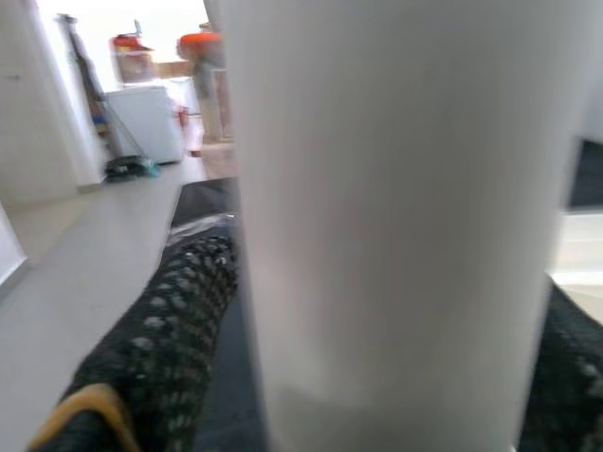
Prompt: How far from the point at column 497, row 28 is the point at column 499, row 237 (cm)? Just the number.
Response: 3.0

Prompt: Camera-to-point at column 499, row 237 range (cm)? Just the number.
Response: 6.0

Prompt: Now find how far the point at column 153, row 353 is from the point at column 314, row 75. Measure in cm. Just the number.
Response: 5.0

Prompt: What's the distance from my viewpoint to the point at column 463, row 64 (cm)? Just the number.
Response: 5.1

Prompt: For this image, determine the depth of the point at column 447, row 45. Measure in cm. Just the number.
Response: 5.0

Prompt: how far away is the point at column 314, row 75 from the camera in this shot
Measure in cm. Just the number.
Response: 5.3

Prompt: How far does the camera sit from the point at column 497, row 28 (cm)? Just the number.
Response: 5.0

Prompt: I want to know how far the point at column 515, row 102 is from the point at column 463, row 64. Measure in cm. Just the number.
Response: 1.0

